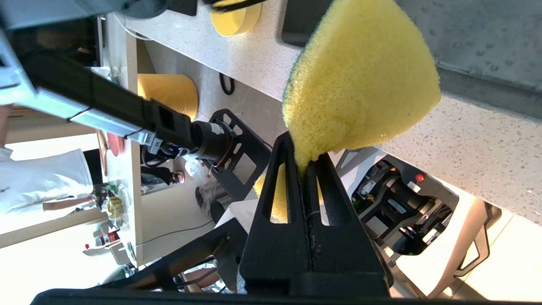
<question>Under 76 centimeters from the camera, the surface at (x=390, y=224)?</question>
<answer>no</answer>
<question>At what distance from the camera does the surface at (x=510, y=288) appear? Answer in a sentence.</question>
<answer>The z-distance from the camera to the surface at (x=510, y=288) is 103.6 centimeters.</answer>
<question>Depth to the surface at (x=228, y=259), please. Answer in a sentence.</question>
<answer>The z-distance from the camera to the surface at (x=228, y=259) is 30.7 centimeters.</answer>
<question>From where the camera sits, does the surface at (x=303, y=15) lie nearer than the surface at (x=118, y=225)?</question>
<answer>yes</answer>
